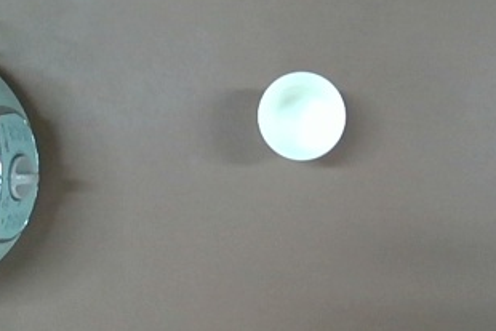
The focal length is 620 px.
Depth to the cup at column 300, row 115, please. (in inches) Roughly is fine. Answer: 22
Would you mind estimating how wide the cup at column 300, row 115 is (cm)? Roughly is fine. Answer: 8
